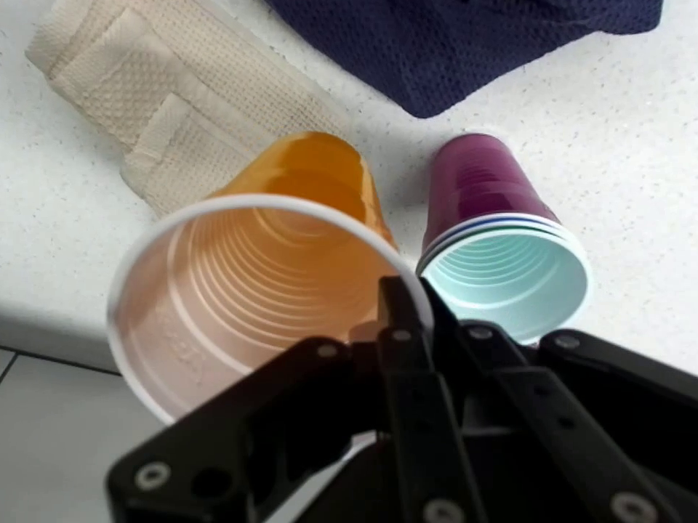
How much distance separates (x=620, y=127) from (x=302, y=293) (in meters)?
0.260

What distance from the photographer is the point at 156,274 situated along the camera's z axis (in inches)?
6.99

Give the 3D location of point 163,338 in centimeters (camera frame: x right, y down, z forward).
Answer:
(-6.4, 2.7, 17.9)

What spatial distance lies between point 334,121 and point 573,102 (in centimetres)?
15.5

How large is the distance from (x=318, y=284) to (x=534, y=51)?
203mm

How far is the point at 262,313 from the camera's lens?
8.43 inches

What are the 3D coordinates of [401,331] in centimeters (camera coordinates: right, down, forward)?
(1.3, 1.7, 13.2)

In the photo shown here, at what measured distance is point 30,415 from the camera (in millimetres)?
559

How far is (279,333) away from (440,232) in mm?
131

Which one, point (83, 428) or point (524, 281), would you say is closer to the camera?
point (524, 281)

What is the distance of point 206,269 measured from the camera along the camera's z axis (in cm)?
20.6

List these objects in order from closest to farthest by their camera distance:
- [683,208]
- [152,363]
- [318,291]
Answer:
1. [152,363]
2. [318,291]
3. [683,208]

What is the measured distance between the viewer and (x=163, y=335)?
0.180 metres

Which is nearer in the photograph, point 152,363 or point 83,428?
point 152,363

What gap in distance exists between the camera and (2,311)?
1.793ft

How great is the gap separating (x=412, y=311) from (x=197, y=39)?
269 mm

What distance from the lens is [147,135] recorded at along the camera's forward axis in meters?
0.335

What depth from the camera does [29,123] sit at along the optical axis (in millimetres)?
395

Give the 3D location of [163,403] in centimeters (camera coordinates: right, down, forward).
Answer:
(-6.0, 4.6, 16.9)

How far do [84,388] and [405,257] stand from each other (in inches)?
16.19

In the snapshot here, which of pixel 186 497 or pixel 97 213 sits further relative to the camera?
pixel 97 213

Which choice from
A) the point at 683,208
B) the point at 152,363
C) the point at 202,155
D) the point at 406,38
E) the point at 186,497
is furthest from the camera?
the point at 683,208

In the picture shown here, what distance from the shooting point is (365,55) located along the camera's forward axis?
1.018 feet
